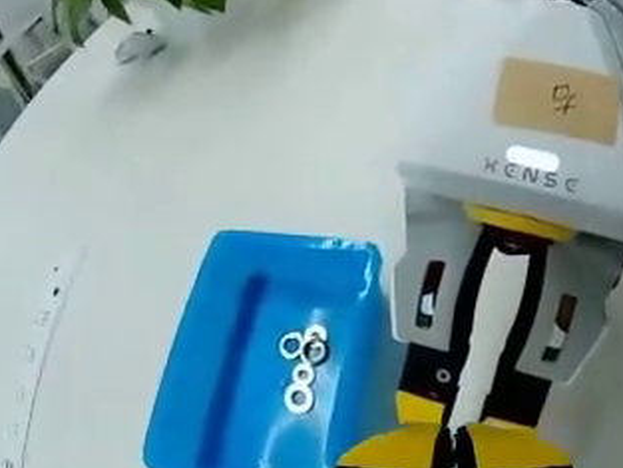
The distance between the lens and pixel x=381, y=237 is 0.311 m.
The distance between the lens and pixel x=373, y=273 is 0.241 m.
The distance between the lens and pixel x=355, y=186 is 0.349 m.
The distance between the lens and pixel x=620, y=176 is 0.062 m.
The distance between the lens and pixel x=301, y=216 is 0.347 m.
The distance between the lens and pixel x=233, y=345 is 0.293 m.
